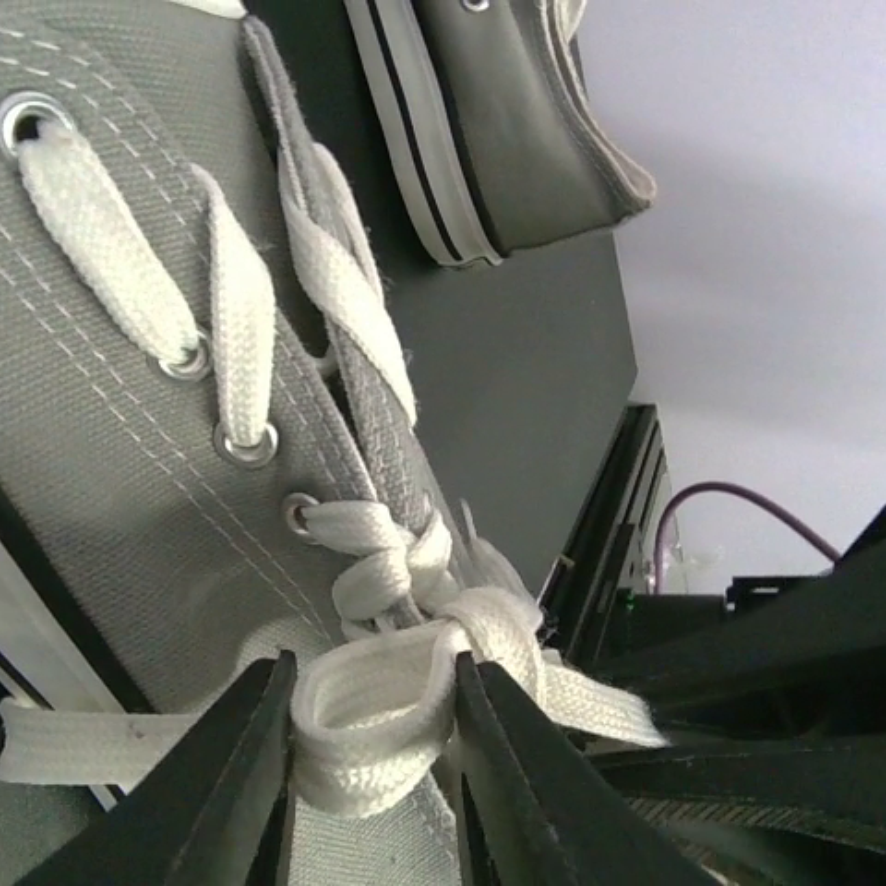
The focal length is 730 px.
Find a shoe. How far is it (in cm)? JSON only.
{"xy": [506, 165], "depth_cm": 23.4}
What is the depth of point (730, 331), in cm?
60.5
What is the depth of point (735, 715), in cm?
13.3
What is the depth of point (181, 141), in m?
0.098
